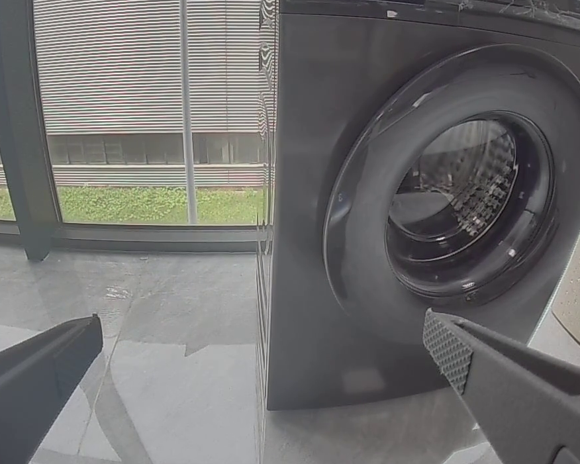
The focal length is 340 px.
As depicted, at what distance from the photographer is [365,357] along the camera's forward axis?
612mm

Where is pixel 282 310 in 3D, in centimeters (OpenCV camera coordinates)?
(-1.0, 11.7, 52.1)

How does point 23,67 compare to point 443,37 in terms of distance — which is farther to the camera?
point 23,67

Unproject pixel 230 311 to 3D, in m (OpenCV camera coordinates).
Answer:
(-0.156, 0.216, 0.928)

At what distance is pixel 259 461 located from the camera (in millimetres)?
595

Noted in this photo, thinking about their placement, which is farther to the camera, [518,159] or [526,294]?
[526,294]

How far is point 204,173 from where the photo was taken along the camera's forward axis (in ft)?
3.49

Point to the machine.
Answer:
(427, 171)

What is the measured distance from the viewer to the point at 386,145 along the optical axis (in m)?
0.38

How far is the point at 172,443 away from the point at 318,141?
0.61 meters

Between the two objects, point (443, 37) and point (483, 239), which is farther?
point (483, 239)

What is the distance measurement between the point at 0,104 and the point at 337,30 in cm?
94.8

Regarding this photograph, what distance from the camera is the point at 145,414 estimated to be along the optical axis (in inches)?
25.32

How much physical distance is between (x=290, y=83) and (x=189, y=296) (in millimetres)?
760

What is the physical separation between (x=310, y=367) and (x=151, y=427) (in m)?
0.33

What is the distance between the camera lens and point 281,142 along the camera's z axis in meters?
0.39

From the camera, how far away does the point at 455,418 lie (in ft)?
2.21

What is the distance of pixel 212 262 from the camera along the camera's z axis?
1107 millimetres
